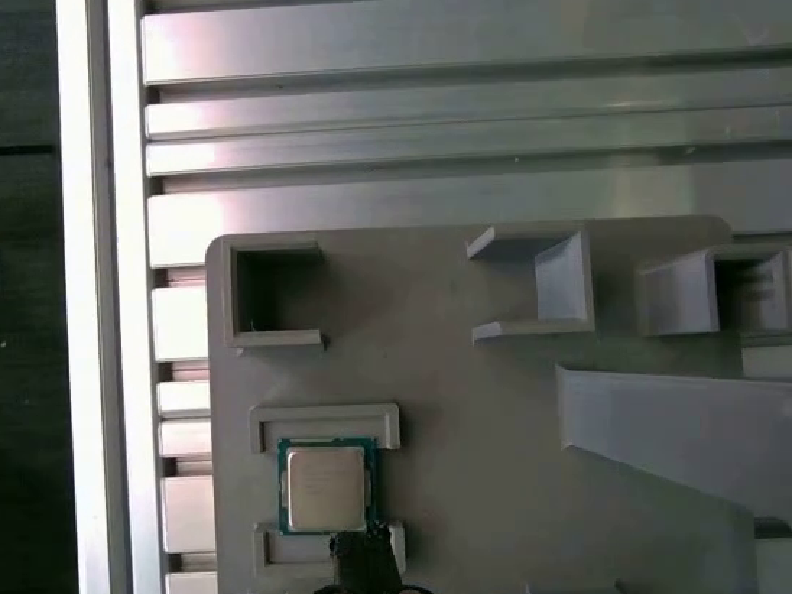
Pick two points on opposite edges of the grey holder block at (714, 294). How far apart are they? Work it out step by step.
Physical span ~ 2.9 cm
Edges: (714, 248), (715, 331)
Span in the image = sqrt((715 - 714)**2 + (331 - 248)**2) = 83 px
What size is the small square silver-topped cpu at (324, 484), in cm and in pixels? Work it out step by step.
Physical span ~ 3.2 cm
Edges: (324, 447), (324, 531)
Span in the image = 531 - 447 = 84 px
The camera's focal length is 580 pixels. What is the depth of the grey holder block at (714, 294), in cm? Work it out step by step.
Distance = focal length * physical span / span in the image = 580 * 2.9 / 83 = 20.3 cm
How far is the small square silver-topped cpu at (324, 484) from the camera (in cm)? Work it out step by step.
Distance = focal length * physical span / span in the image = 580 * 3.2 / 84 = 22.1 cm
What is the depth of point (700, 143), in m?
0.243
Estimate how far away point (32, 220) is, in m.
1.130
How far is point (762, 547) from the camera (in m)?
0.236
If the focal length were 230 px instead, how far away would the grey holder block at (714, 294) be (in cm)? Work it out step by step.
Distance = focal length * physical span / span in the image = 230 * 2.9 / 83 = 8.0 cm
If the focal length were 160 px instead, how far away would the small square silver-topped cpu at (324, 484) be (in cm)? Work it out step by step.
Distance = focal length * physical span / span in the image = 160 * 3.2 / 84 = 6.1 cm
